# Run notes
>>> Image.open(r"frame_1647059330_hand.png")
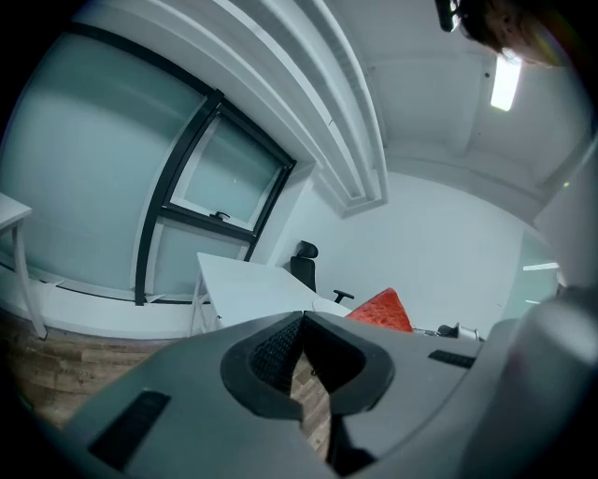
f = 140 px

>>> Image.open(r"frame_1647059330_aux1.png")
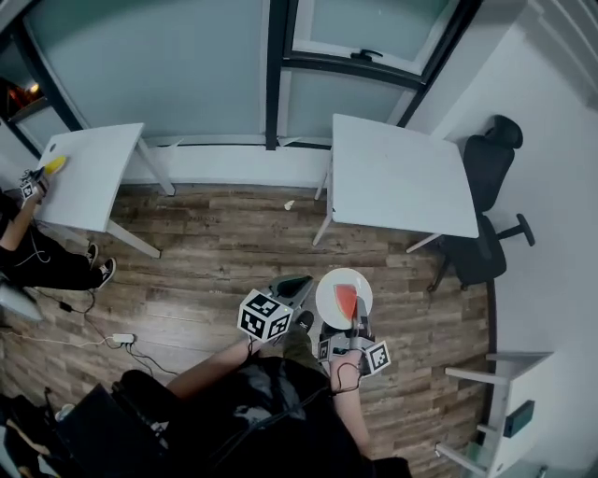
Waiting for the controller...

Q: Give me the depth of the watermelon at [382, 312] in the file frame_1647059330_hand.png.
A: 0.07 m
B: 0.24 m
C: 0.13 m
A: C
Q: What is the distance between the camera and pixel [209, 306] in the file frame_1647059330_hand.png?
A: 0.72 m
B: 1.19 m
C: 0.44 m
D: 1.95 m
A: B
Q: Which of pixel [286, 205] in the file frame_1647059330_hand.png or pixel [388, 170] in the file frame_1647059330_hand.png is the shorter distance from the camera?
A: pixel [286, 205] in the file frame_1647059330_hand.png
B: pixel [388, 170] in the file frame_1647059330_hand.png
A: A
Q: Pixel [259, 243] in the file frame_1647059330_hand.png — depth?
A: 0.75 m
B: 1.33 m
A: B
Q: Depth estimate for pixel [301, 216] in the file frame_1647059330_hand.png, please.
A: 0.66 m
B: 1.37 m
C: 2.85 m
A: B
